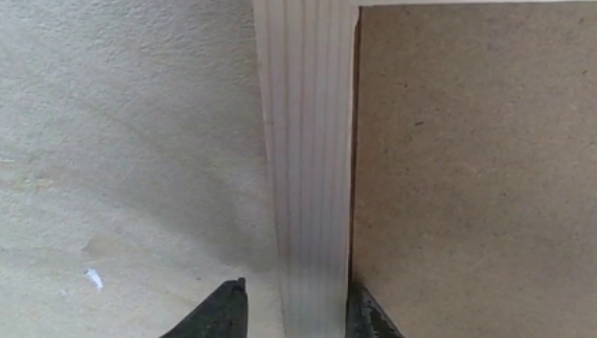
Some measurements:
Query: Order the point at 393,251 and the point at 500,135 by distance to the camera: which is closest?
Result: point at 500,135
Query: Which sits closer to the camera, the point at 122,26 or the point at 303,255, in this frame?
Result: point at 122,26
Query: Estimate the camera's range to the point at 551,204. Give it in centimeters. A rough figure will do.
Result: 13
